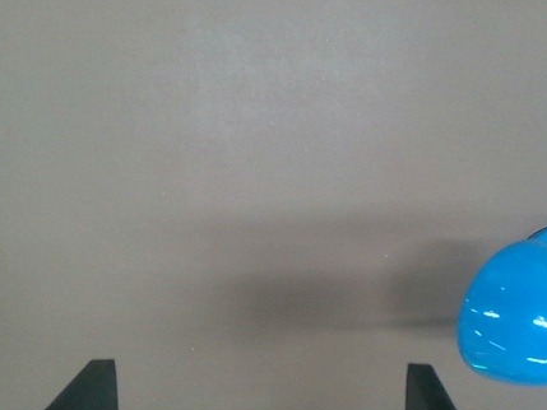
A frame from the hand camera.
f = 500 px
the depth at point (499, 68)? 539mm
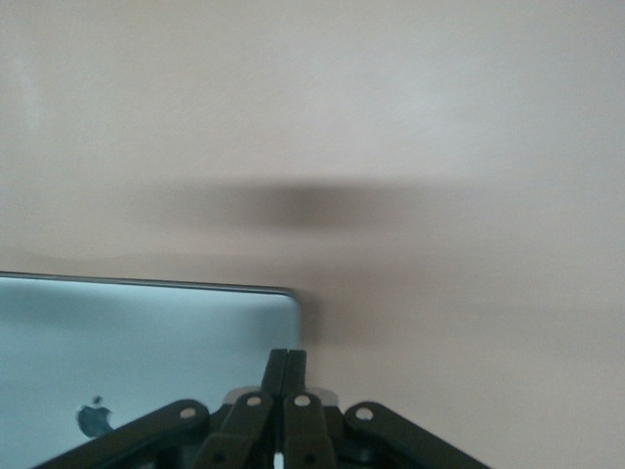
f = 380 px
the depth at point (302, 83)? 225mm
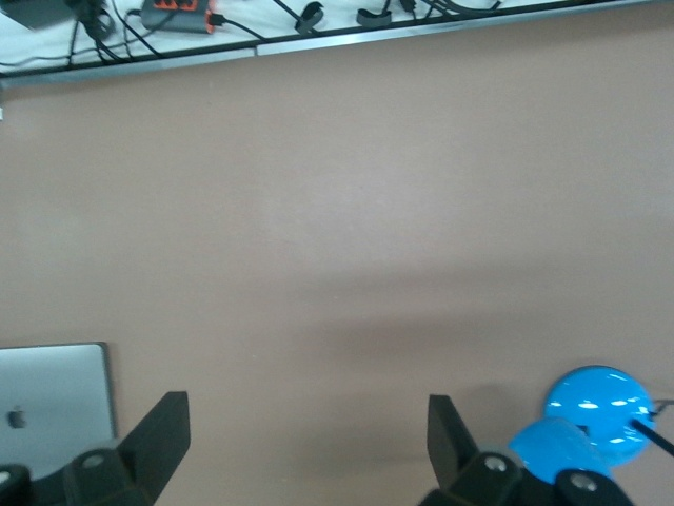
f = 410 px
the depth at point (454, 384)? 577mm
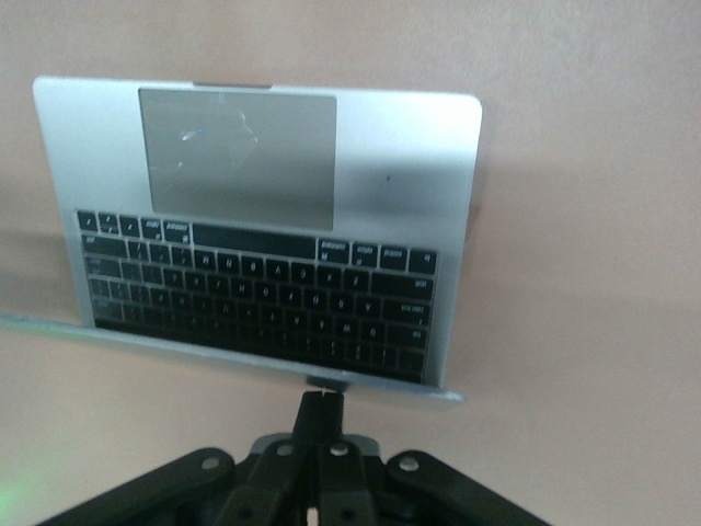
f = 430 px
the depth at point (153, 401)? 372mm
